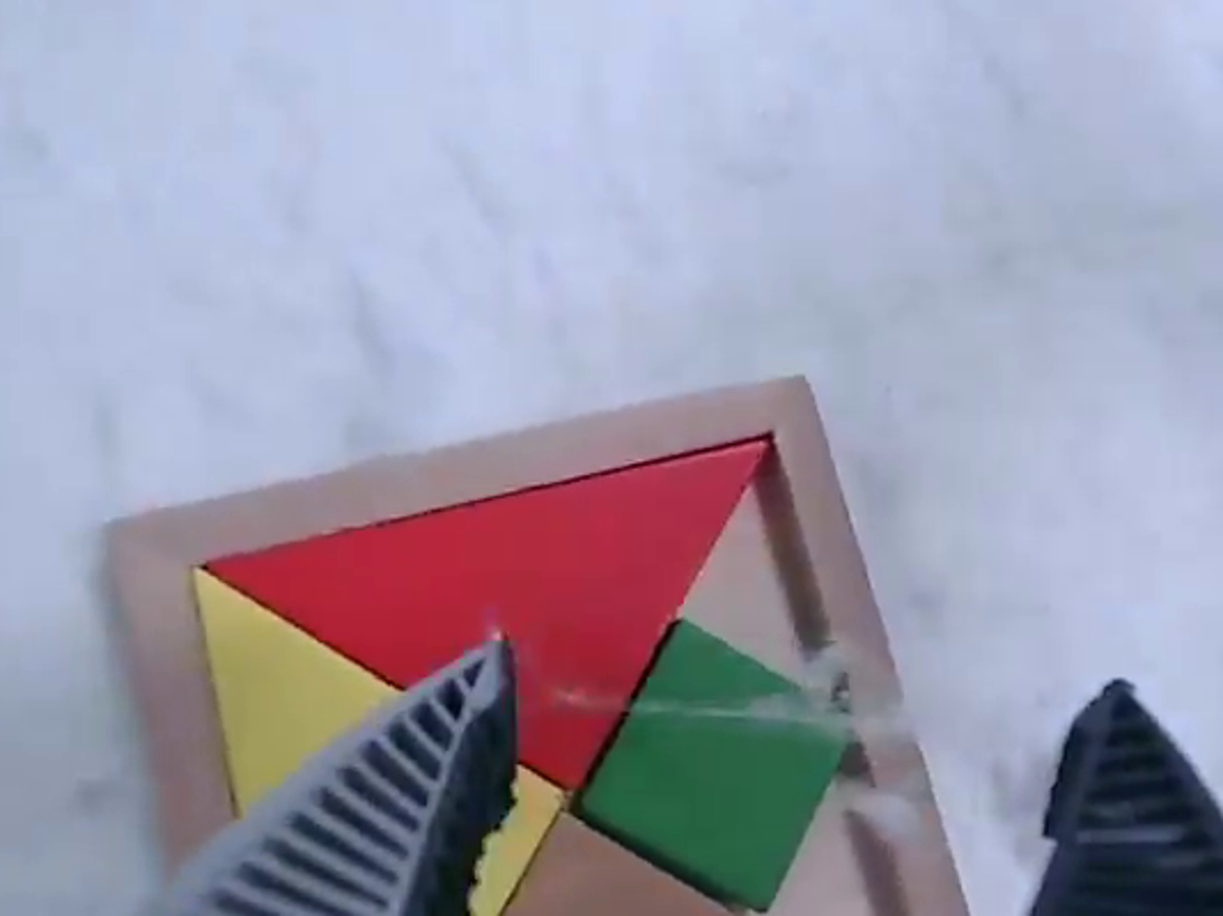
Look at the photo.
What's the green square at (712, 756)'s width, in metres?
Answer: Approximately 0.033 metres.
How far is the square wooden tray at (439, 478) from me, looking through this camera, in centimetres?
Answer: 16.4 centimetres or so.
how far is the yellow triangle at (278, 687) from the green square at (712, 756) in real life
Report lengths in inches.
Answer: 2.6 inches or so.
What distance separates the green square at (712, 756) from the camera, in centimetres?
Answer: About 16.1 centimetres.
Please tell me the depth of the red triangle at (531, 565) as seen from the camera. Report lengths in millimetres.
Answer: Its depth is about 163 millimetres.
